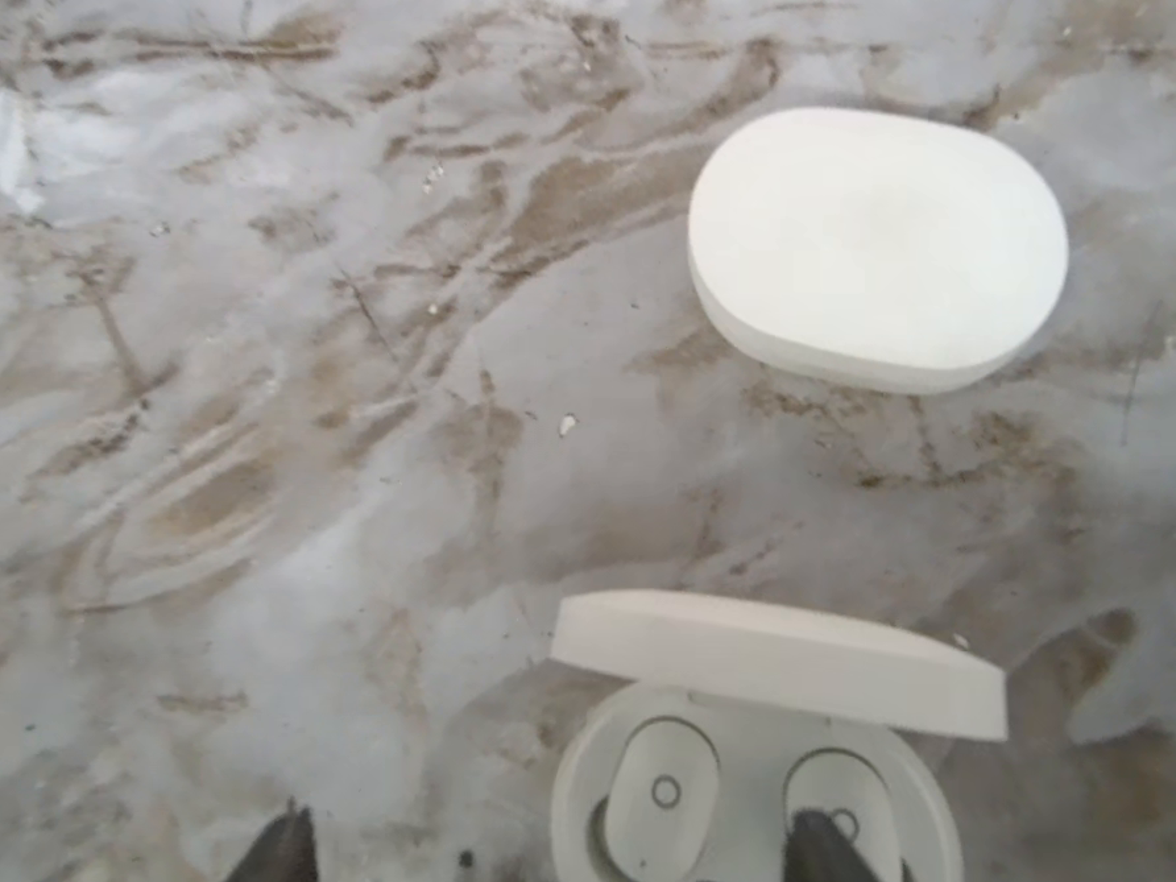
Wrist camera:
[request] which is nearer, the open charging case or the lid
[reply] the lid
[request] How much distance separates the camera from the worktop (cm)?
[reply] 20.0 cm
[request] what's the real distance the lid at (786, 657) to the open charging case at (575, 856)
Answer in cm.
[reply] 5.5 cm
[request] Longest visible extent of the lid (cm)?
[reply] 5.6 cm
